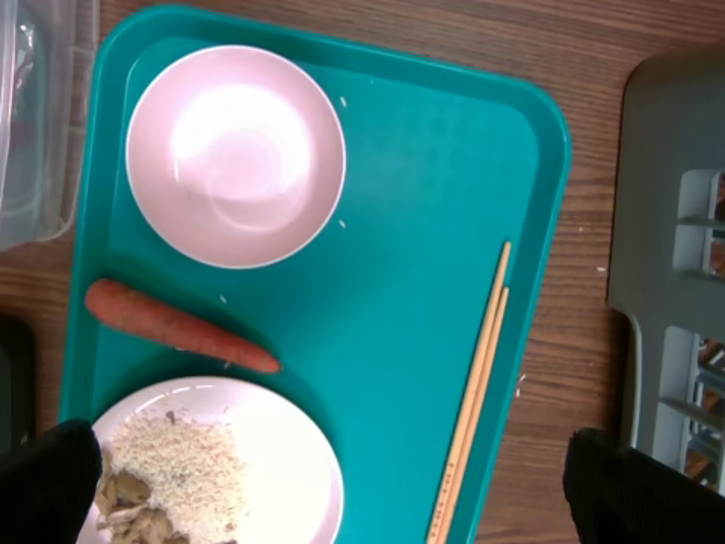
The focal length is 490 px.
State the lateral offset of the teal tray at pixel x=364, y=310 with respect to the gripper tips. [mm]
right by 21
How far ahead of the fingertips is the orange carrot at pixel x=132, y=312, measured along the gripper's pointing direction (mm)? Number only.
187
Left or right: where is the pinkish bowl at pixel x=236, y=144 relative to the jaws?
left
Does the orange carrot at pixel x=132, y=312 lie left or right of the jaws?
left
How far do you have to raise or lower the gripper, in its own frame, to point straight at the pinkish bowl at pixel x=236, y=144 (mm)?
up by 9
how far in front of the tool tip is the pinkish bowl at pixel x=236, y=144, along the approach
[mm] Number only.
242
